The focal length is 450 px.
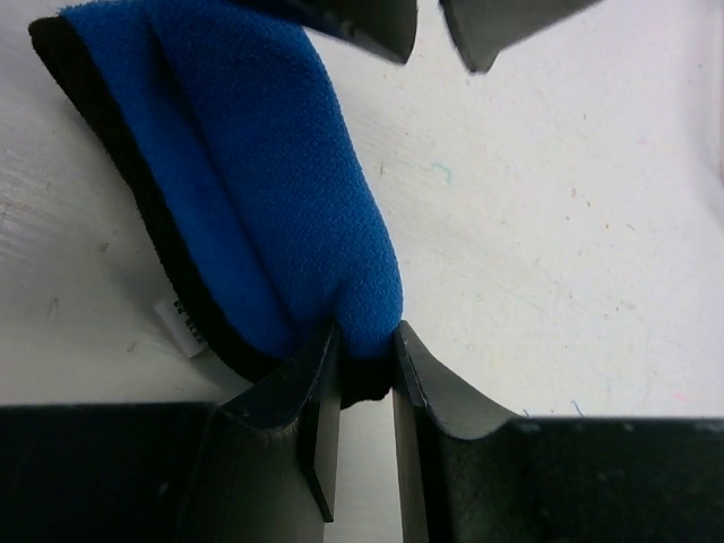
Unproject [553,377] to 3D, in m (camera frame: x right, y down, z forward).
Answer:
(0.096, 0.052, 0.233)

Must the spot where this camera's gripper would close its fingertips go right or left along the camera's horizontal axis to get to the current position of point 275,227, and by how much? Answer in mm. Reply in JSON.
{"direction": "left", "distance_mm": 27}

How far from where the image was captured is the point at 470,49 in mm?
91

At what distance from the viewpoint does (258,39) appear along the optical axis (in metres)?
0.128

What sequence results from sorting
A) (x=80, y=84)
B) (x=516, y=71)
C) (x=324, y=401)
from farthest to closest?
1. (x=516, y=71)
2. (x=80, y=84)
3. (x=324, y=401)

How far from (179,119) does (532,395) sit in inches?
7.71

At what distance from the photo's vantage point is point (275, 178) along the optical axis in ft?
0.429

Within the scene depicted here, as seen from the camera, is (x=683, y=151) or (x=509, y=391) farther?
(x=683, y=151)

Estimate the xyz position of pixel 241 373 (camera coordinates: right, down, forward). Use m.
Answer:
(-0.042, 0.031, 0.144)

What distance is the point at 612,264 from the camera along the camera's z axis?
28.2 centimetres

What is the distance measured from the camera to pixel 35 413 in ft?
0.112

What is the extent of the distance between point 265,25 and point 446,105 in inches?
4.90

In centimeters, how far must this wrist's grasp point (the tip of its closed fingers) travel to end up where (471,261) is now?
8.9

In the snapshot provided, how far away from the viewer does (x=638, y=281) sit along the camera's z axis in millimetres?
295

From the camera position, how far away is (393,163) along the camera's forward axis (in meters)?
0.204

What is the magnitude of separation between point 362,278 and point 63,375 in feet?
0.294

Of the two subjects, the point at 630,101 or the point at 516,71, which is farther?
the point at 630,101

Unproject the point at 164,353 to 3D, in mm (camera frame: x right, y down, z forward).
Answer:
(-65, 24, 140)

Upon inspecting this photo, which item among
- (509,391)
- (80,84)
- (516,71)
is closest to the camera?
(80,84)

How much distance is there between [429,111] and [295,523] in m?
0.198

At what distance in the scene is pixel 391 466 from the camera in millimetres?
174

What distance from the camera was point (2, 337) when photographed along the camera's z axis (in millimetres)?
120

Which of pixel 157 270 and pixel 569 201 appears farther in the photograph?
pixel 569 201

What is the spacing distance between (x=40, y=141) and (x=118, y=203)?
0.027 m

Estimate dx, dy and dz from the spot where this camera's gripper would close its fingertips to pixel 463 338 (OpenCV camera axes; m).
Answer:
(0.044, 0.010, 0.056)

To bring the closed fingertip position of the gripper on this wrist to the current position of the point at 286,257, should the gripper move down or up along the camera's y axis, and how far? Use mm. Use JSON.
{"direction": "up", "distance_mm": 24}

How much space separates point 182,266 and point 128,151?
0.038m
